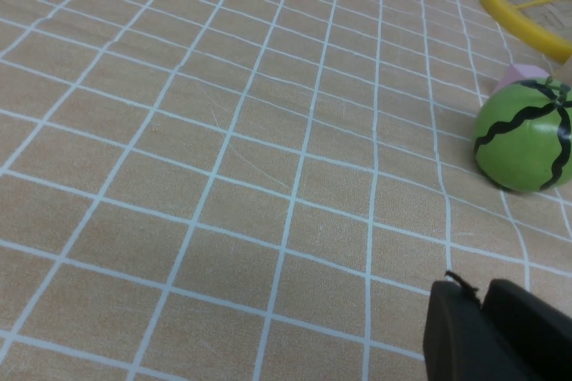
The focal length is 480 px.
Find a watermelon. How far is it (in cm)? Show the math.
Pixel: (536, 134)
Edge pixels: (530, 78), (539, 190)
Size in the image = √((539 − 530)² + (190 − 78)²) = 112 px
Physical size ≈ 7.3 cm
Depth = focal length × physical size / size in the image = 480 × 7.3 / 112 = 31.3 cm
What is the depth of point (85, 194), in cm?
23.5
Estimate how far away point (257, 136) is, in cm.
30.0
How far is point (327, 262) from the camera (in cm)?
24.8
